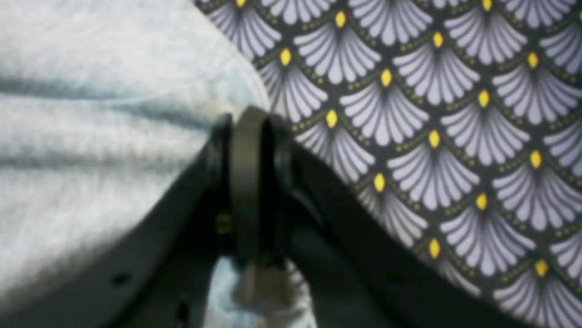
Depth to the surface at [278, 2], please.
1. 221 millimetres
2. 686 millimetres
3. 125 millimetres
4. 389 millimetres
3
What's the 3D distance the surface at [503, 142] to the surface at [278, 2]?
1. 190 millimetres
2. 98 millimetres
2
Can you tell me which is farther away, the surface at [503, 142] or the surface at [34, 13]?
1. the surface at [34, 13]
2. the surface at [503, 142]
2
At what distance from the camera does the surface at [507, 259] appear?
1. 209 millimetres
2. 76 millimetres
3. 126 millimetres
3
